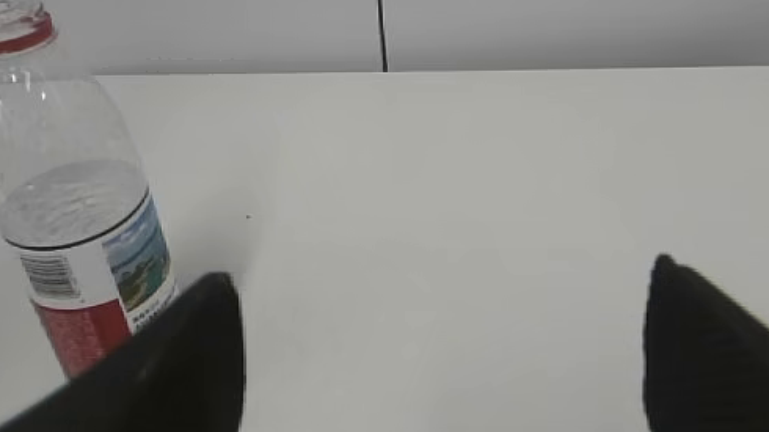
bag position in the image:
no bag in this image
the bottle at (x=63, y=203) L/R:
left
